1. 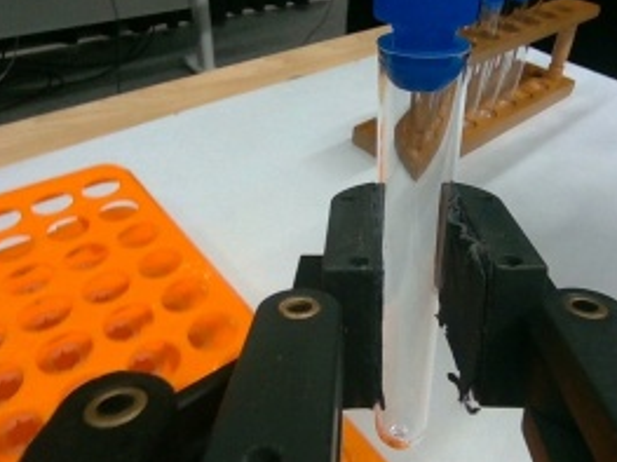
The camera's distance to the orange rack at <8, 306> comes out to 206 millimeters.
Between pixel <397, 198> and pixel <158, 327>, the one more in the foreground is pixel <397, 198>.
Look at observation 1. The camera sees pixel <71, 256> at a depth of 229 millimeters.
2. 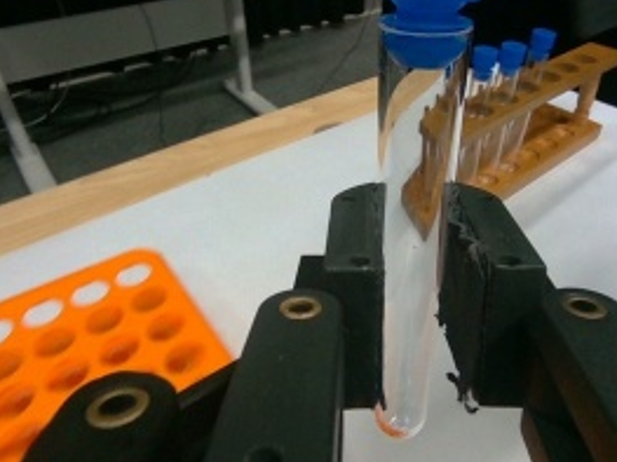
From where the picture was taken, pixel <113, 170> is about 493 millimeters away.
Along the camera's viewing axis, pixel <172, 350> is 245 millimeters out.
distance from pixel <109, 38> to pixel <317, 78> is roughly 822 millimeters
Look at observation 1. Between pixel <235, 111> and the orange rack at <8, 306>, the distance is 262 millimeters.
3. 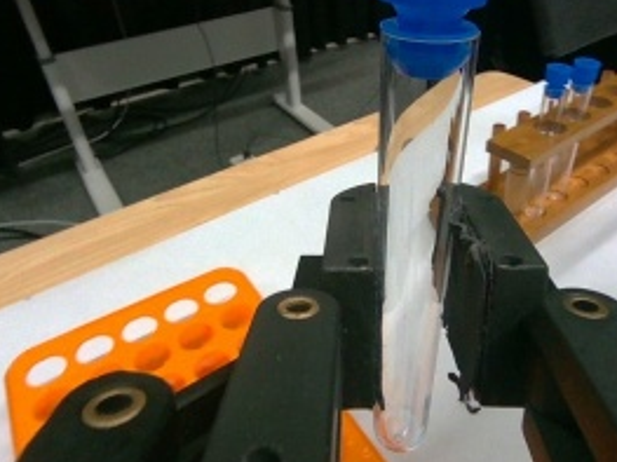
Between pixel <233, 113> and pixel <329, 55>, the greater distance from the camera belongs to pixel <329, 55>.
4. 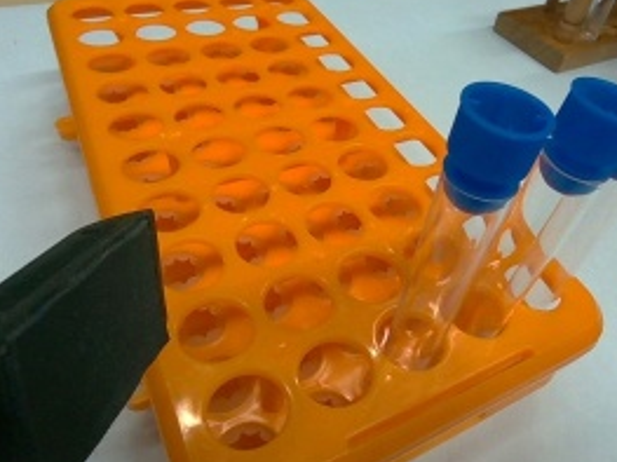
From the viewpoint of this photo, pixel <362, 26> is 359 millimeters away.
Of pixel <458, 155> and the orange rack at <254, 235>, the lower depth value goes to pixel <458, 155>.
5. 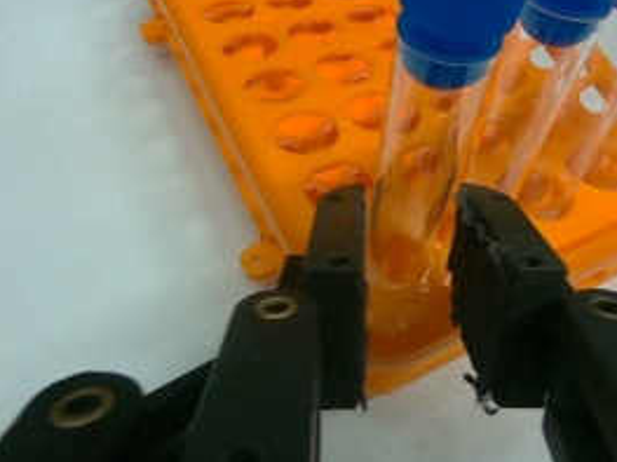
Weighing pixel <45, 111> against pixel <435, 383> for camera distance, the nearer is pixel <435, 383>.
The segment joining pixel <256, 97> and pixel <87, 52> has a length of 136 millimeters.
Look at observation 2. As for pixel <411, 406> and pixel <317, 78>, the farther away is pixel <317, 78>.
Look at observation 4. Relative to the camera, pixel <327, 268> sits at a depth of 147 millimeters.
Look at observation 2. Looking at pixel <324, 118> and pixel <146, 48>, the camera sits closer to pixel <324, 118>.
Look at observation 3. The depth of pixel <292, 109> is 1945 millimeters.
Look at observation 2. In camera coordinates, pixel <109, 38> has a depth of 1634 millimeters.
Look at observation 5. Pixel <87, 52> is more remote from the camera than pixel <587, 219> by 128 millimeters.
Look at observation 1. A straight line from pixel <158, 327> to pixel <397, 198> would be 145 millimeters long.
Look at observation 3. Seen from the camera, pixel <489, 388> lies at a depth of 79 millimeters.
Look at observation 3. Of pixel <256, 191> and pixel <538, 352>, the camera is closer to pixel <538, 352>.
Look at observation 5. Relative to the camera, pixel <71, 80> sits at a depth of 236 millimeters.
